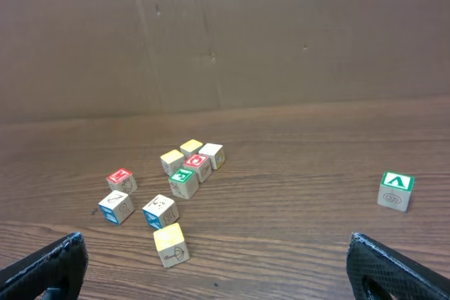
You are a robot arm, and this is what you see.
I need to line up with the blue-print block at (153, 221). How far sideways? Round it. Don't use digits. Left by three inches.
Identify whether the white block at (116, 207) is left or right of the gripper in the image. Left.
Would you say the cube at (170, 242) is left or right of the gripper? Left.
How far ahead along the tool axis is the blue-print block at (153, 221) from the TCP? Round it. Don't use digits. Eight inches.
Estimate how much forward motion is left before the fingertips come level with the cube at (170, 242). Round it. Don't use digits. Six inches.
